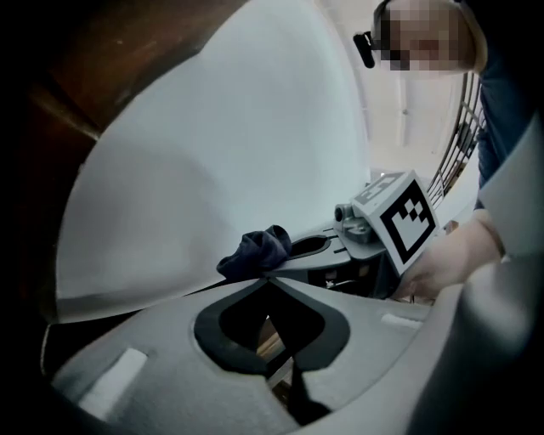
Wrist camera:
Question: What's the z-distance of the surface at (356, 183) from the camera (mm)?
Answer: 1054 mm

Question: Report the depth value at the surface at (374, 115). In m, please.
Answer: 2.59 m

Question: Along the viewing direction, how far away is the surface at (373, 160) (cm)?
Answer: 345 cm

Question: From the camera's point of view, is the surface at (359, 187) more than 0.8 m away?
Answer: yes

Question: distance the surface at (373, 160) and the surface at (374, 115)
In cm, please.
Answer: 146 cm

